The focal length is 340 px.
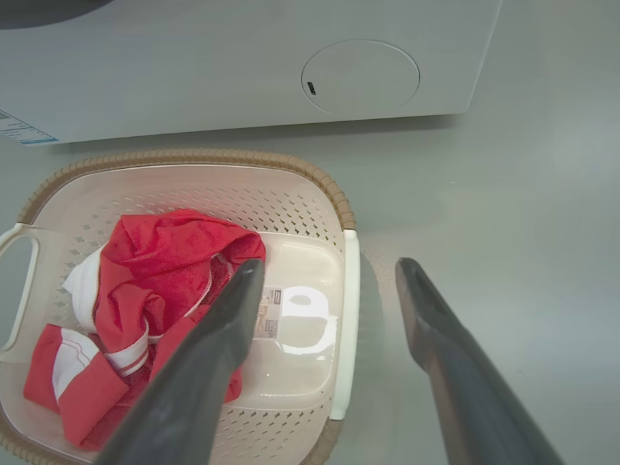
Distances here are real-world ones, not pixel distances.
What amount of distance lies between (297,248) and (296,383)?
137 mm

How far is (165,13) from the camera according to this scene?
0.275 m

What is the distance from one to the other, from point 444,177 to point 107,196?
33.8 centimetres

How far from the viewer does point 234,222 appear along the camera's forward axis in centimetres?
35.9

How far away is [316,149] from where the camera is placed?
414mm

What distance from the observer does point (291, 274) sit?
35.6cm

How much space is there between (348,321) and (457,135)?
28.9 centimetres

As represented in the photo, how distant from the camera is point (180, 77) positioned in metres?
0.342

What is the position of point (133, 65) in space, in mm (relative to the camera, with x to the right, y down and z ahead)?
(-162, -154, 333)

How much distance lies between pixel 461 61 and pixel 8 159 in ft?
2.238

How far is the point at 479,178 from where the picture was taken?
34.7cm

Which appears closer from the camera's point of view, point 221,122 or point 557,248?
point 557,248

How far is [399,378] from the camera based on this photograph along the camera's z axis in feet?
1.002

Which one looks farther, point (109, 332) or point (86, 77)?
point (86, 77)

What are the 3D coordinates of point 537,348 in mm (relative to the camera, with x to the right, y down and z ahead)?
(210, 106, 281)

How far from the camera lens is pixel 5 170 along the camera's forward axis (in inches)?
22.46

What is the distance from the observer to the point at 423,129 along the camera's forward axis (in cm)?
38.3

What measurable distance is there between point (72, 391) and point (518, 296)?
38.2 centimetres

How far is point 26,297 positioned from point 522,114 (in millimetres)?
512

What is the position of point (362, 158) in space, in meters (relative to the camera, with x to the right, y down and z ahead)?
(0.061, -0.086, 0.393)

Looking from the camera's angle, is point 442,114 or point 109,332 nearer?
point 109,332
